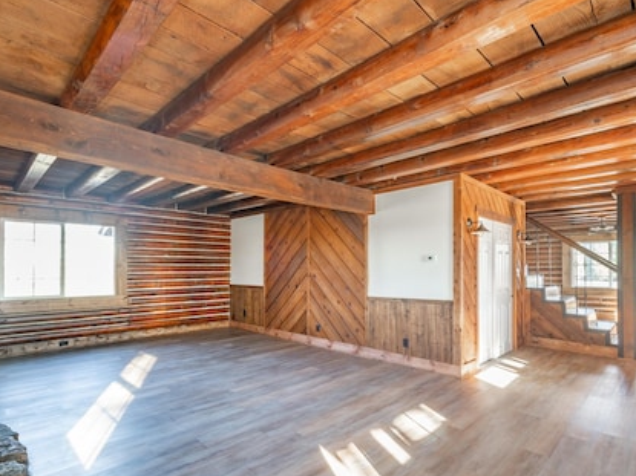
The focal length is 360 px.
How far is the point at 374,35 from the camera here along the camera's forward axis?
2.19m

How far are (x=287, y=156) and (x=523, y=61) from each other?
2317 mm

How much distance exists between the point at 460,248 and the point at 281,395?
299cm

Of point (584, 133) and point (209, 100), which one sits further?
point (584, 133)

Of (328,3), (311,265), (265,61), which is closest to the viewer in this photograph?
(328,3)

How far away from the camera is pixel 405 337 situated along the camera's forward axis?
5289 mm

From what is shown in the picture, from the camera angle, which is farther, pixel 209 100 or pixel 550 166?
pixel 550 166

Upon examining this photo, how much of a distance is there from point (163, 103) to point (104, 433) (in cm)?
273

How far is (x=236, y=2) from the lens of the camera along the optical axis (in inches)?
74.5

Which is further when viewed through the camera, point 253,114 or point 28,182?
point 28,182

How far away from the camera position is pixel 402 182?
5.45m

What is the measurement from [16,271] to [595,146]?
7.85m

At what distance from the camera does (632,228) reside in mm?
5811

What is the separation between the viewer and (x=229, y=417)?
3.14m

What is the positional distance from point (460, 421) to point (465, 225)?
8.57 feet

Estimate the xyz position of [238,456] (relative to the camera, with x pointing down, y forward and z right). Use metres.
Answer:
(1.60, 2.46, -0.59)

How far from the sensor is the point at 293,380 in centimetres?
427

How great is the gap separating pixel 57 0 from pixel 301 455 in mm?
3082

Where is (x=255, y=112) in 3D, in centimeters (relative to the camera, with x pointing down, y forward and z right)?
(-103, 310, -54)

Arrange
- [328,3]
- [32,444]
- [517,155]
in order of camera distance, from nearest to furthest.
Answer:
[328,3], [32,444], [517,155]

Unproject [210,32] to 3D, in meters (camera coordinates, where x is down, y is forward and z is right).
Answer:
(-1.14, 2.10, -0.62)

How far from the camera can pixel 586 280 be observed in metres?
10.5

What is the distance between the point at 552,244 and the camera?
10974mm
